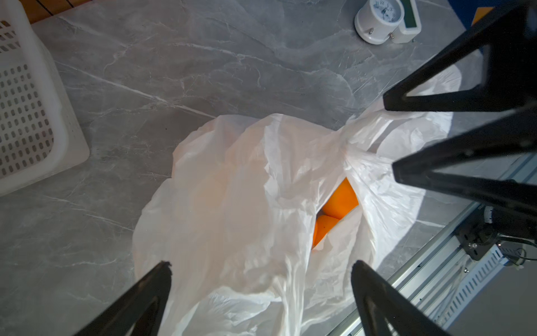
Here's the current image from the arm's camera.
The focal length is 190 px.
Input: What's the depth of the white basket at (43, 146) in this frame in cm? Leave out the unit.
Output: 30.0
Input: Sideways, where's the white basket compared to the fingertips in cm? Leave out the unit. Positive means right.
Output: -34.5
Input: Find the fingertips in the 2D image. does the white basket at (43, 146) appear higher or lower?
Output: higher
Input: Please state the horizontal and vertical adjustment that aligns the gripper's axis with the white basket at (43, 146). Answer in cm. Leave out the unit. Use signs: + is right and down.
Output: -34.5, 2.2
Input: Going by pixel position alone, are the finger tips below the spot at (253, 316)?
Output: no
